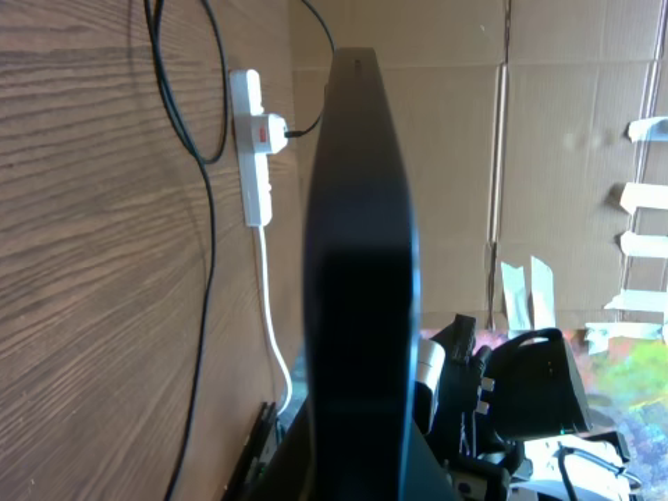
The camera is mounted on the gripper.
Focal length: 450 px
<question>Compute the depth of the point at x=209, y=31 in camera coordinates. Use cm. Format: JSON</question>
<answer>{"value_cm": 51.7}</answer>
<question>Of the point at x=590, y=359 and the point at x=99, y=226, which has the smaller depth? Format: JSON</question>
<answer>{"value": "point at x=99, y=226"}</answer>
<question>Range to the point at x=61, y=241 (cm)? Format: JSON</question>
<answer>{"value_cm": 28.7}</answer>
